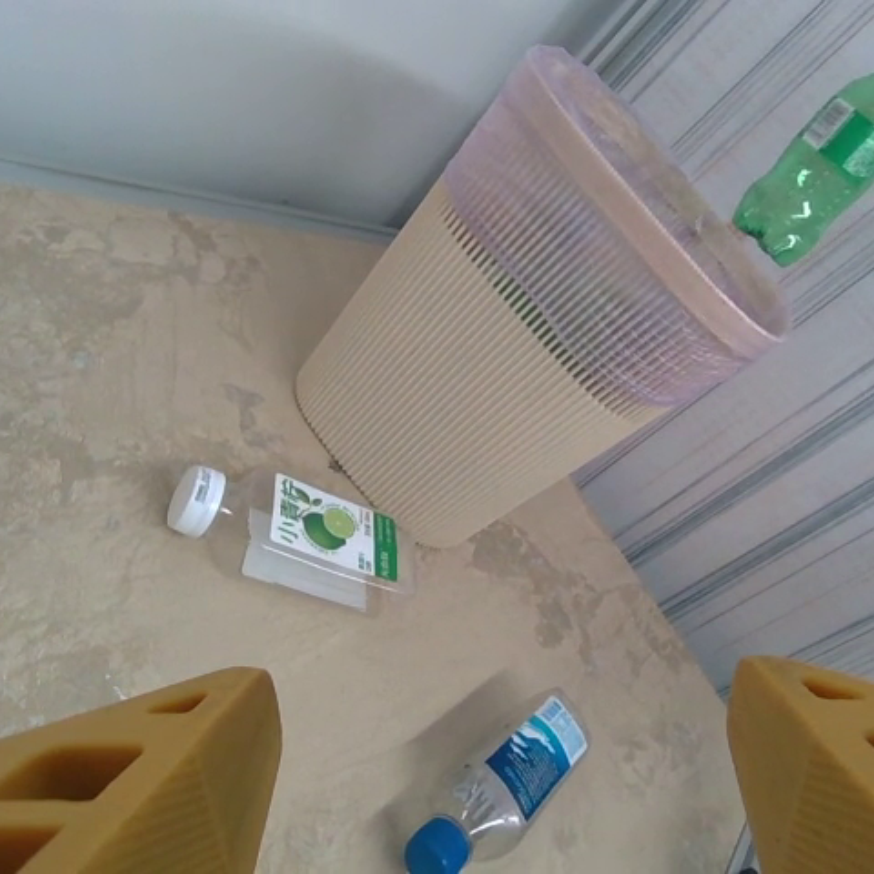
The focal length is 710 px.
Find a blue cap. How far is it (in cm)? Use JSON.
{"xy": [439, 845], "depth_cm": 37.2}
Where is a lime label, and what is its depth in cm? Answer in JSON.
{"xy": [319, 523], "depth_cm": 44.8}
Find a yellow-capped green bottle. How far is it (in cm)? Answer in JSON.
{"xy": [856, 135], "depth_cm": 41.4}
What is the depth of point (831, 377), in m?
0.725
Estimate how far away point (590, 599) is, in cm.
68.7
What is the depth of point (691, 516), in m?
0.814
